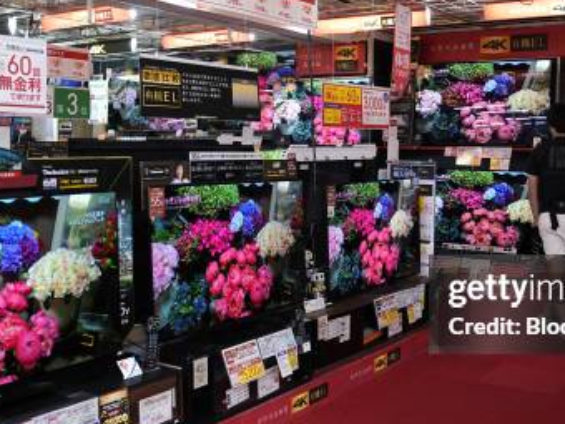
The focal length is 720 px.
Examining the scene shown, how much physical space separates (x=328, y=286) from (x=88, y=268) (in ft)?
6.17

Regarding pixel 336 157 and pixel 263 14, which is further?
pixel 263 14

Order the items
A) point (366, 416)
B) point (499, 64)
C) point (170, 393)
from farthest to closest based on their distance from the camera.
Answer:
point (499, 64) > point (366, 416) > point (170, 393)

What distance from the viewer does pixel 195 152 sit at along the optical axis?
13.2 feet

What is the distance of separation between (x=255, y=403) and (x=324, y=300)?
87cm

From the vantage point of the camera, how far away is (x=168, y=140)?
4.32 meters

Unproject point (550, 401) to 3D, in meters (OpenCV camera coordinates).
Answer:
(1.61, 1.14, 4.23)

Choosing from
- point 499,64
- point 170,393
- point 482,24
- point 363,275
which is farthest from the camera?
point 482,24

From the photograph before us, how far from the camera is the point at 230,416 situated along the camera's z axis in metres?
3.56

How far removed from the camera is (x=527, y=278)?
4604mm

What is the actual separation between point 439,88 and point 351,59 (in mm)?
1134

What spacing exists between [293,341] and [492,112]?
14.7ft

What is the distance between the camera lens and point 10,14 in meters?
11.0

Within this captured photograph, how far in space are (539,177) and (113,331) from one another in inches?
146

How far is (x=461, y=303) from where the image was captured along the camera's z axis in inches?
182

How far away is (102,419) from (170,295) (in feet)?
2.14

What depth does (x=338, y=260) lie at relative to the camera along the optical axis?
14.9 ft

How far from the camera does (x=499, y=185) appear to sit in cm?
740

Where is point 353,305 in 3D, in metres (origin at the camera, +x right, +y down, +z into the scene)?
(0.45, 0.59, 4.54)

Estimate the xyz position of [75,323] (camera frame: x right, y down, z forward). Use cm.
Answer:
(-81, 44, 293)

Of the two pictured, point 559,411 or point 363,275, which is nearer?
point 559,411

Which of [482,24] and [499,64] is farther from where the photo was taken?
[482,24]

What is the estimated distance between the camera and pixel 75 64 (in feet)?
28.2
